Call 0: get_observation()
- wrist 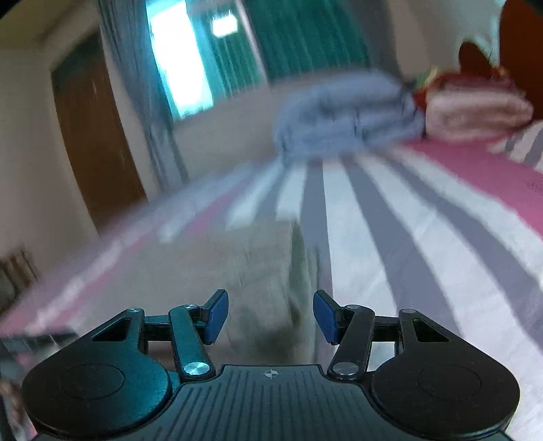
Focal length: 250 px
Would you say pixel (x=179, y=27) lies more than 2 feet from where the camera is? Yes
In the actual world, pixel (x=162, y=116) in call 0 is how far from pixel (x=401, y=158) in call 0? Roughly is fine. About 5 feet
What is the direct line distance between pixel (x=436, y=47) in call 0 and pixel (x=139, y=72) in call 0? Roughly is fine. About 7 feet
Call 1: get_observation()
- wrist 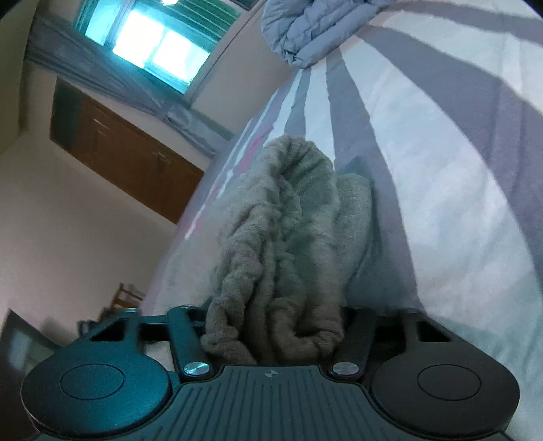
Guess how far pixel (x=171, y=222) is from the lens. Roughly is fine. About 8 feet
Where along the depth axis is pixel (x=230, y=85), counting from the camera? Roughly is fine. About 5 feet
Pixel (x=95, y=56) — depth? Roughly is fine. About 4 feet
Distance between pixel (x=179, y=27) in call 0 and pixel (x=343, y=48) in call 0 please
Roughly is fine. About 4 feet
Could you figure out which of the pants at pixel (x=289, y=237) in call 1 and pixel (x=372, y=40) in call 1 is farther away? Pixel (x=372, y=40) in call 1
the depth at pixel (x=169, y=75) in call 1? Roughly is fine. About 5 feet
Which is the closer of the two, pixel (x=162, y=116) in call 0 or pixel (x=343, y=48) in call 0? Pixel (x=343, y=48) in call 0
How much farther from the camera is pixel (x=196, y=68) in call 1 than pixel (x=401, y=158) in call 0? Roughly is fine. 3 feet
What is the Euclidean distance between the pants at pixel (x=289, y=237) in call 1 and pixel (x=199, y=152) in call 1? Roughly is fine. About 6 feet
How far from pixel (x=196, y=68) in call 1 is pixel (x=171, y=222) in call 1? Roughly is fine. About 5 feet
